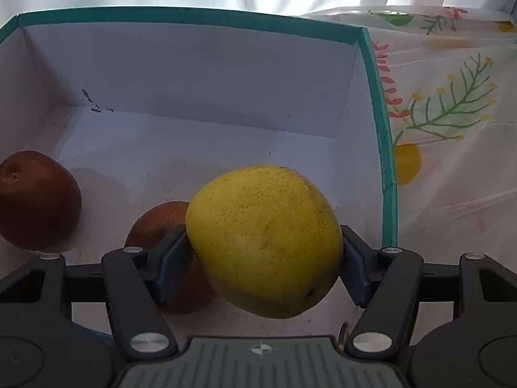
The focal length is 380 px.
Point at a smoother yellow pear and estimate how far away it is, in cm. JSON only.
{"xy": [265, 234], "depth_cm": 10.3}
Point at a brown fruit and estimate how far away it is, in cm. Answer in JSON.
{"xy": [37, 198], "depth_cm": 21.3}
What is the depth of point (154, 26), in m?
0.258
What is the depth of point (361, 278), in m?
0.095
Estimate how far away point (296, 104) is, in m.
0.294
